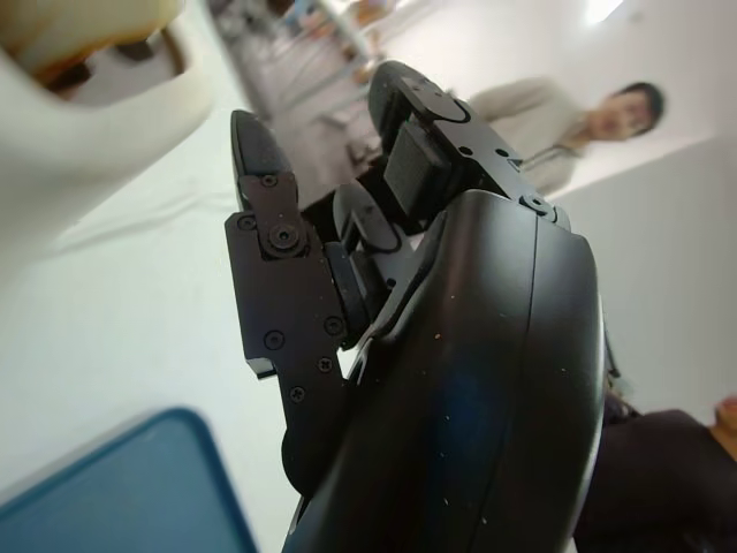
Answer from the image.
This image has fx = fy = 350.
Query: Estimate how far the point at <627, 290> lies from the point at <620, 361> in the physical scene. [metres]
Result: 0.67
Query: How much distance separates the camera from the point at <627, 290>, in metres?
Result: 2.81
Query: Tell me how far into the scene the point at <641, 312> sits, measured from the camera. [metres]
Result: 2.80
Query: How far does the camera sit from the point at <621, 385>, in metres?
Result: 3.04
